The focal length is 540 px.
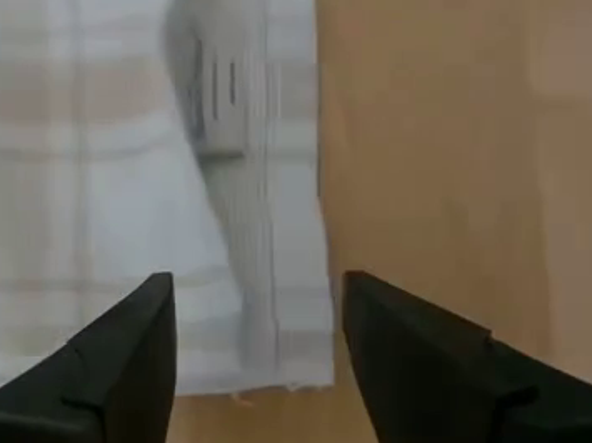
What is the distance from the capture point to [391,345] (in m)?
0.087

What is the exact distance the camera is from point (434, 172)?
6.29 inches

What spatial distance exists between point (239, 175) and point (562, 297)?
0.306 ft

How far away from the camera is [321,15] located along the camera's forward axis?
16.3cm

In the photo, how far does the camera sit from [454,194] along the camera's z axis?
6.28 inches

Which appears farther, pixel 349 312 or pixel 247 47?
pixel 247 47

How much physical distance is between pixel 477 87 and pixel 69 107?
120mm

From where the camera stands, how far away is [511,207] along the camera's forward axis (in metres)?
0.160

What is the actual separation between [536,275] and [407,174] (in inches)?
1.71

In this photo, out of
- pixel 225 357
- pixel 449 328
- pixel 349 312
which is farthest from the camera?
pixel 225 357

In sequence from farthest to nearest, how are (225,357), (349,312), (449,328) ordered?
(225,357) → (349,312) → (449,328)

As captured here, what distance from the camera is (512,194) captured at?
0.160 metres

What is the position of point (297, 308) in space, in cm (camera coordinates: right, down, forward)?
(0.0, 2.4, 15.3)

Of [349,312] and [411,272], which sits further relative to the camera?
[411,272]

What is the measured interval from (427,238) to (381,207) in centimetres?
1.5

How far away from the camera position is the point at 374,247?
156 mm

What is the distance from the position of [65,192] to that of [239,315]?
0.063 meters

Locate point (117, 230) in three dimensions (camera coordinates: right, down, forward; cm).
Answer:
(-5.2, 0.3, 15.2)

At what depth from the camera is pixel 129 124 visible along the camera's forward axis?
0.155 m

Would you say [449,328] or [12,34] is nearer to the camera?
[449,328]

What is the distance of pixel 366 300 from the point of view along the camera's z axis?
9.5cm

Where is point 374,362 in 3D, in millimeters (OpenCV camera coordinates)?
(13, 23, 93)

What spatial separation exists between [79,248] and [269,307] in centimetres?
5.8
